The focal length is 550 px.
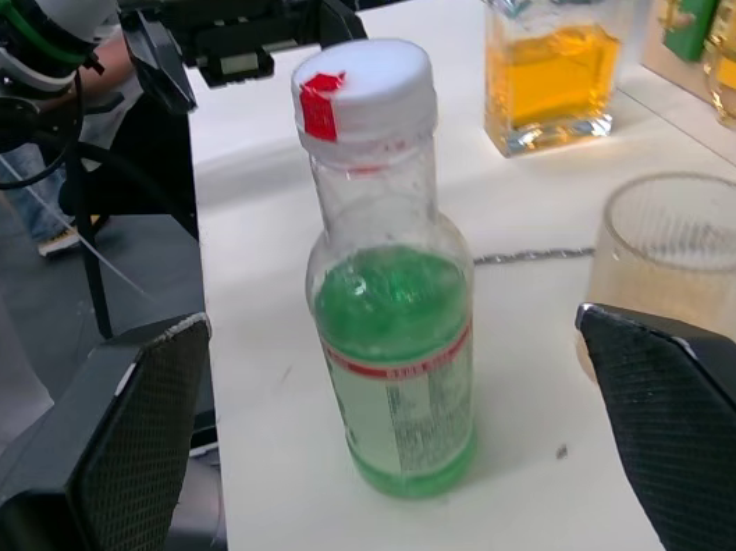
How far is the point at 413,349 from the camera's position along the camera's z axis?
0.186m

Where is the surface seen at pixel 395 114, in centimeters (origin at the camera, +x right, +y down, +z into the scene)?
(0.7, -4.1, 14.0)

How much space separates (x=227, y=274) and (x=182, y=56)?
5.96 inches

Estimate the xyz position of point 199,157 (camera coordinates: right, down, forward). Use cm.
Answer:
(-15.7, -10.9, 50.2)

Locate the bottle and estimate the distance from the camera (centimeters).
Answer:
[400, 362], 18.8 centimeters

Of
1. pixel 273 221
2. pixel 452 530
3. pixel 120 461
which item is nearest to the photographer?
pixel 120 461

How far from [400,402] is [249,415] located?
12.2cm

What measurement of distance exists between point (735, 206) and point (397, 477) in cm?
19.4

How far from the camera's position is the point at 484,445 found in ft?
0.881

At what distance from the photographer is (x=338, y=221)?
0.559 feet

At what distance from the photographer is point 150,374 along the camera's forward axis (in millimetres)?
73

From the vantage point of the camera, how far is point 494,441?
270mm

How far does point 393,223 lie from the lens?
16.8 centimetres

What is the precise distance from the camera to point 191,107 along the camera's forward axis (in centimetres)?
26.5

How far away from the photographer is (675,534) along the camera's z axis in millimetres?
77

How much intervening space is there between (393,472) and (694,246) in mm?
180

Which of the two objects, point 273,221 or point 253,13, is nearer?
point 253,13

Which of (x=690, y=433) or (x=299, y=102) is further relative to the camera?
(x=299, y=102)
